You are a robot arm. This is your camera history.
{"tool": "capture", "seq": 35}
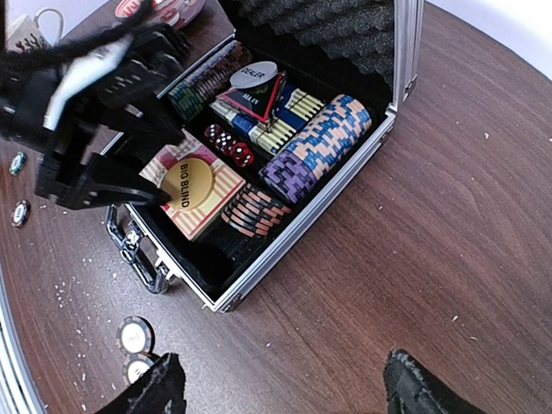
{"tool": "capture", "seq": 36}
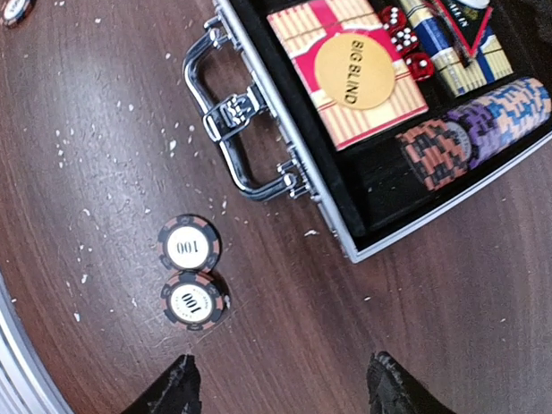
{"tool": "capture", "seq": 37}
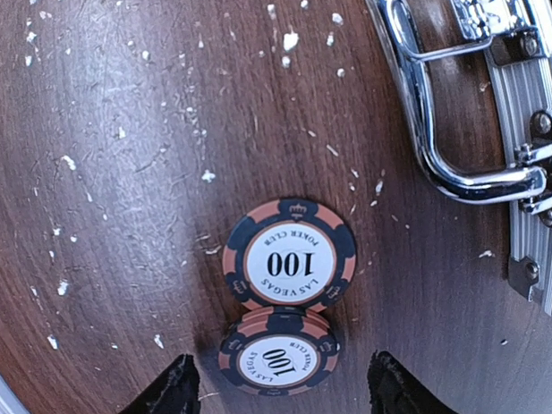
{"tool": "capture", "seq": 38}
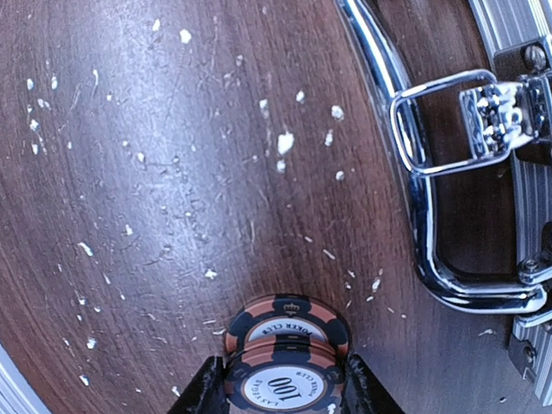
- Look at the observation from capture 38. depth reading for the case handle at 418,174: 62 millimetres
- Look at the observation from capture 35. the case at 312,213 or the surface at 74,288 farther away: the surface at 74,288
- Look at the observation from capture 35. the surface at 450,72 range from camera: 270 millimetres
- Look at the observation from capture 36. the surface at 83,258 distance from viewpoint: 179 millimetres
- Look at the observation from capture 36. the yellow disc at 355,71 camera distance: 156 millimetres
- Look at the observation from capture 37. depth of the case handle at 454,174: 74 millimetres
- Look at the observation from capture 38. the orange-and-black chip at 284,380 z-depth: 75 millimetres
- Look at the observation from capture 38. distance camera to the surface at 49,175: 84 millimetres
